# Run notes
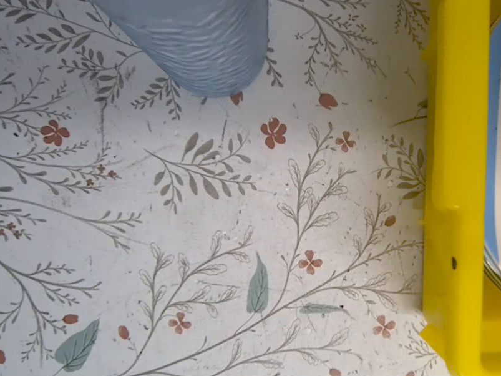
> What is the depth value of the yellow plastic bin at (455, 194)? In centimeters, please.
16.5 cm
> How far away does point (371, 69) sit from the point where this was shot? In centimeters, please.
27.2 cm
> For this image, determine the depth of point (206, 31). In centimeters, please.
18.6 cm
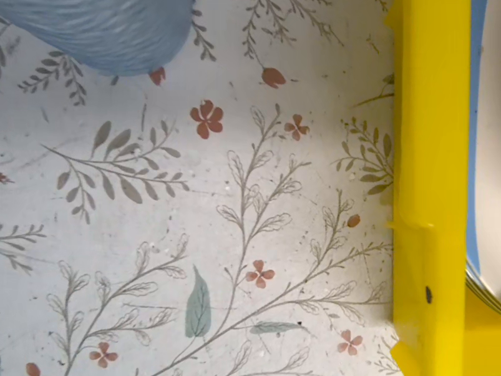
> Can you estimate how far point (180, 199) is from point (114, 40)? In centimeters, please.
7.7 cm
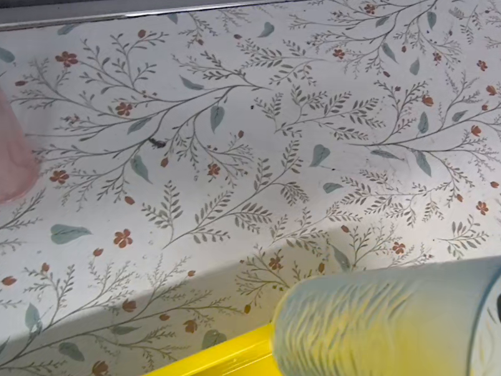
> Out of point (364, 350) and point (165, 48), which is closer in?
Point (364, 350)
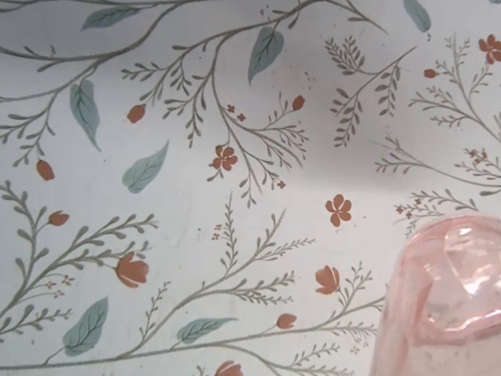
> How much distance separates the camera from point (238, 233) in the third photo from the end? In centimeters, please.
22.9 cm
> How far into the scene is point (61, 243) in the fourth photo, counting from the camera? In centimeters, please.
24.1 cm
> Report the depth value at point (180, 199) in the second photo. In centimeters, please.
23.1 cm
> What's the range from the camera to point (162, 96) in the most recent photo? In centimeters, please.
25.2 cm
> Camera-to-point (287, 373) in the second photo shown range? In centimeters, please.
22.5 cm
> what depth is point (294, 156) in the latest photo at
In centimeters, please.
25.0 cm
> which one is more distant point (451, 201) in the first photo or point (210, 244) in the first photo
Point (210, 244) in the first photo
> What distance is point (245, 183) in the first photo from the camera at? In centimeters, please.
27.3 cm
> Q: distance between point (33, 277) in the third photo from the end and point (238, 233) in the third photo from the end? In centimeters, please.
10.0 cm
